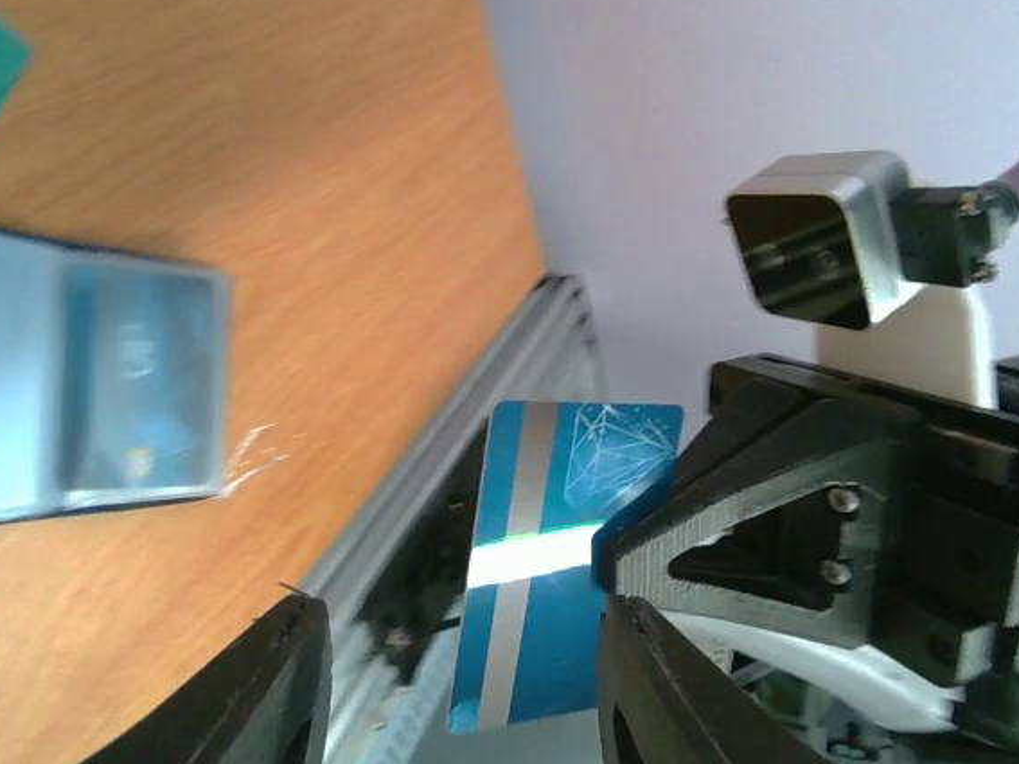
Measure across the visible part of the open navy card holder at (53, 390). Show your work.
Physical size ≈ 9.8 cm
Opposite edges: (60, 241), (60, 513)
Apparent size = 513 − 241 = 272 px
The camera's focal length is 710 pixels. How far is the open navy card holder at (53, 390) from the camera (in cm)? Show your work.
Distance = focal length × physical size ÷ apparent size = 710 × 9.8 ÷ 272 = 25.6 cm
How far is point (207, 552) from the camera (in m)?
0.32
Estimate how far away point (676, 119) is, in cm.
56.6
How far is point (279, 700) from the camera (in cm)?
7.7
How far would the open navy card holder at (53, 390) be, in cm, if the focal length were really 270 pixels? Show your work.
Distance = focal length × physical size ÷ apparent size = 270 × 9.8 ÷ 272 = 9.7 cm
